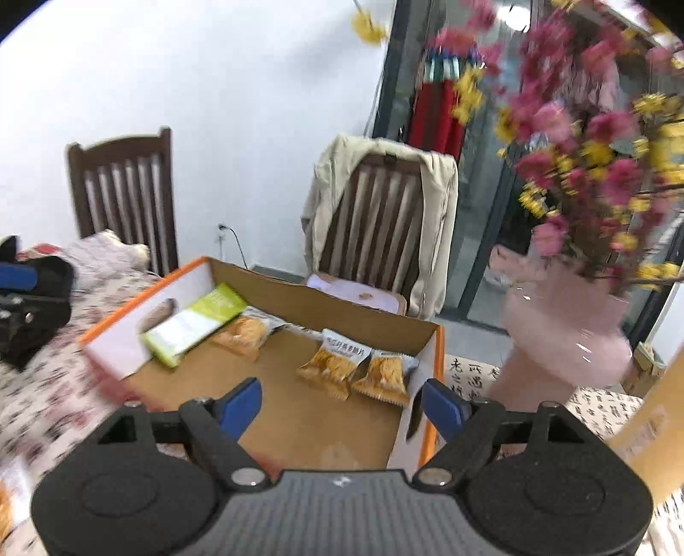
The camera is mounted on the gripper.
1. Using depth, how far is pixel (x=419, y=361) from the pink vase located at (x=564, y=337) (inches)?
My estimate is 6.7 in.
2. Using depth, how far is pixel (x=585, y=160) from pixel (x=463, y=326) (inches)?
My estimate is 72.1 in.
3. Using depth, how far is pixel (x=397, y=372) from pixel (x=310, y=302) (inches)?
My estimate is 5.3 in.
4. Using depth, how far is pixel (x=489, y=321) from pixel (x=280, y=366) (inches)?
My estimate is 75.0 in.
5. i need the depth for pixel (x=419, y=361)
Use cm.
That's 35.2 cm.
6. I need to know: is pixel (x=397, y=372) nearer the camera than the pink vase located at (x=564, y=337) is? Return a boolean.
false
